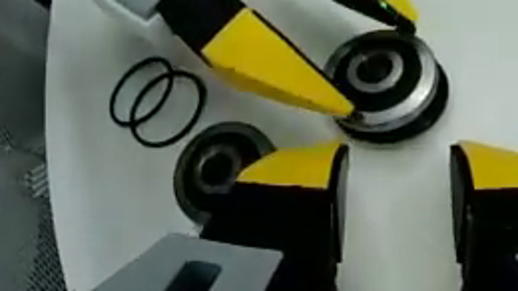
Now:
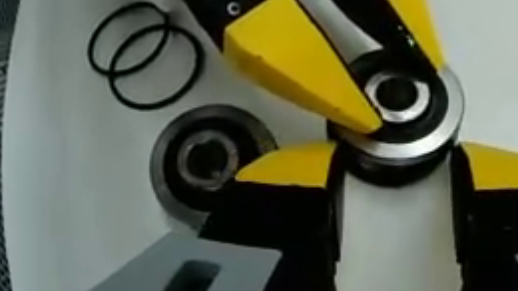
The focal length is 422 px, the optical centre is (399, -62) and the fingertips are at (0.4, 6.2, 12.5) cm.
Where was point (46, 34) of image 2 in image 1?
[72, 105]
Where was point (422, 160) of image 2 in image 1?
[402, 123]
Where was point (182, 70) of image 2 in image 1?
[189, 104]
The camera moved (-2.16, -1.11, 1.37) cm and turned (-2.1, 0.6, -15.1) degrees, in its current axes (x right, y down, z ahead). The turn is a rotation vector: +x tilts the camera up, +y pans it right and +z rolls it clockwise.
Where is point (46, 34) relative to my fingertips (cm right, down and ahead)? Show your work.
In image 1: (72, 105)
Lens distortion: too large to triangulate
Depth by eye ≈ 14.6 cm
Right of the camera ≈ -17.0 cm
Down from the camera ≈ 4.6 cm
From the fingertips = (right, down, depth) - fingertips = (-17.0, 4.6, 14.6) - (0.4, 6.2, 12.5) = (-17.4, -1.6, 2.1) cm
Would closing now pinch that exact spot? no
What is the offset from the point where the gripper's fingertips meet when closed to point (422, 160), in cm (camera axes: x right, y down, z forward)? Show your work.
In image 1: (402, 123)
Lens distortion: too large to triangulate
Depth by eye ≈ 10.8 cm
Right of the camera ≈ 0.7 cm
Down from the camera ≈ 6.3 cm
From the fingertips = (right, down, depth) - fingertips = (0.7, 6.3, 10.8) - (0.4, 6.2, 12.5) = (0.3, 0.1, -1.7) cm
Would closing now pinch that exact spot? yes
